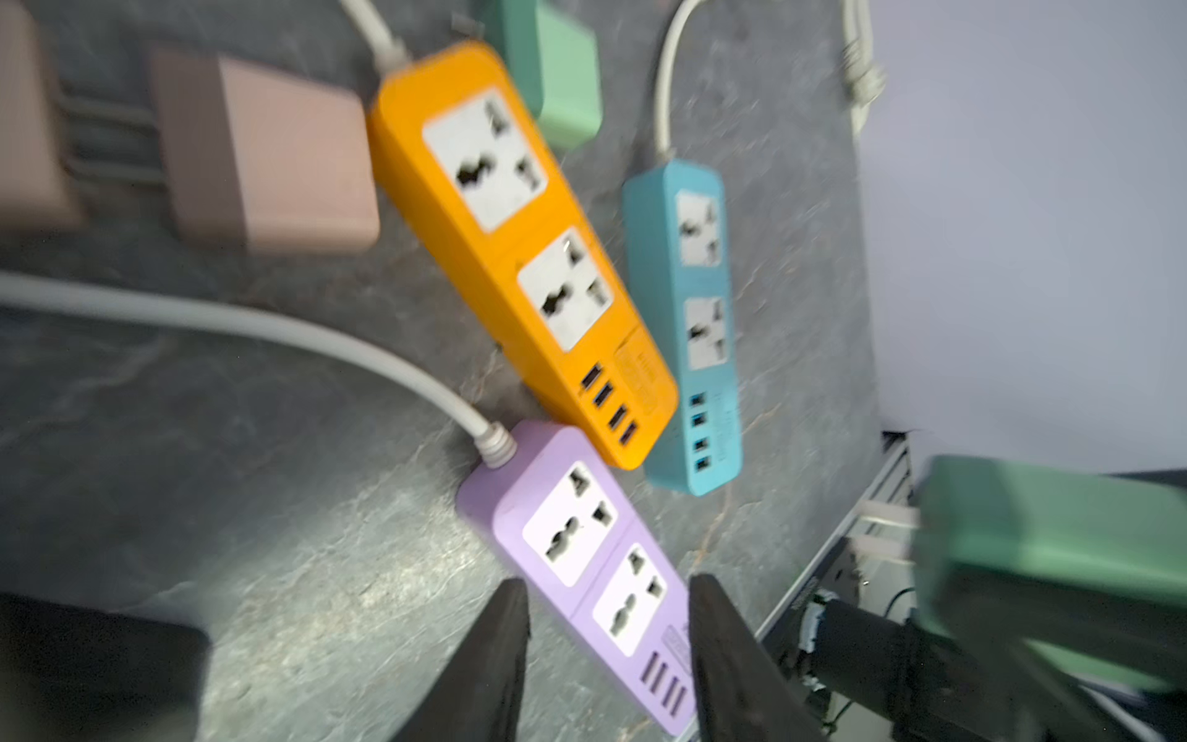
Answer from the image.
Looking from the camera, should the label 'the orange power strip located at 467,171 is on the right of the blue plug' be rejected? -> yes
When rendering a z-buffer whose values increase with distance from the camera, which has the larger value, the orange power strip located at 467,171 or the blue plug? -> the blue plug
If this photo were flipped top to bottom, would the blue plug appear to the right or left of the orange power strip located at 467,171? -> right
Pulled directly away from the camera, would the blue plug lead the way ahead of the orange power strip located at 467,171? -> yes
